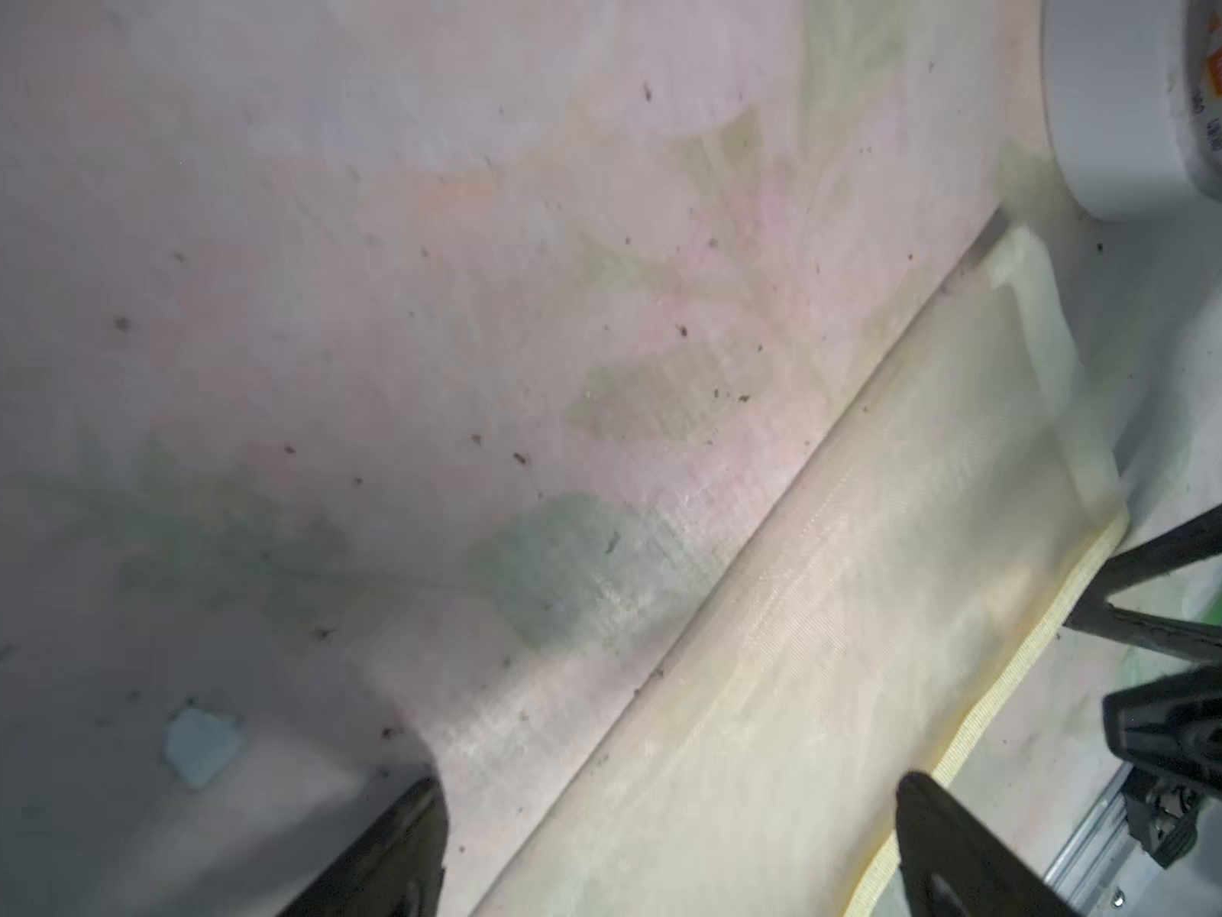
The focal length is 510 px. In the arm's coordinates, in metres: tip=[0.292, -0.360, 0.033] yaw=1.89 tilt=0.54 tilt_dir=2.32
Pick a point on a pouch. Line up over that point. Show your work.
Pouch: pixel (826, 596)
Spot straight below the gripper: (637, 711)
Error right in the picture: about 0.052 m
Error up in the picture: about 0.013 m
Picture right, in the arm's axes = (cos(yaw), sin(yaw)) = (cos(1.89), sin(1.89)) = (-0.314, 0.949)
Picture up, in the arm's axes = (-sin(yaw), cos(yaw)) = (-0.949, -0.314)
Move = error right * picture right + error up * picture up = 0.052 * (-0.314, 0.949) + 0.013 * (-0.949, -0.314) = (-0.029, 0.045) m
Goal = tip + move = (0.292, -0.360) + (-0.029, 0.045) = (0.263, -0.315) m
Length of the move = sqrt((-0.029)^2 + 0.045^2) = 0.054 m
Lined up to begin with (within 0.02 m)? 0.054 >= 0.02, so no
